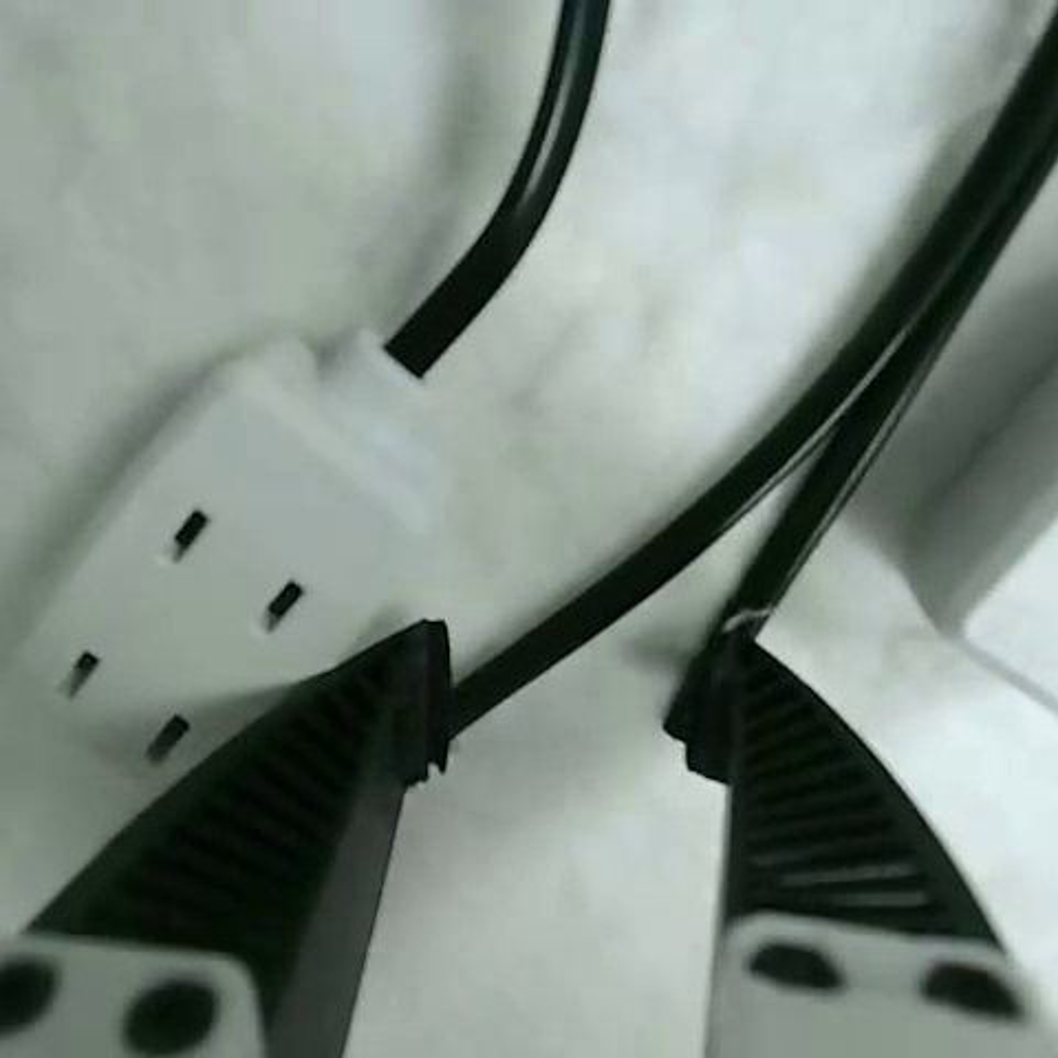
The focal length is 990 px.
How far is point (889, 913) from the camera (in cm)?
8.4
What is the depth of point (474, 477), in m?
0.105
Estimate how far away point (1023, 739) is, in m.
0.113
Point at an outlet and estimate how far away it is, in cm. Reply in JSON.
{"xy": [245, 552], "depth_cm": 10.9}
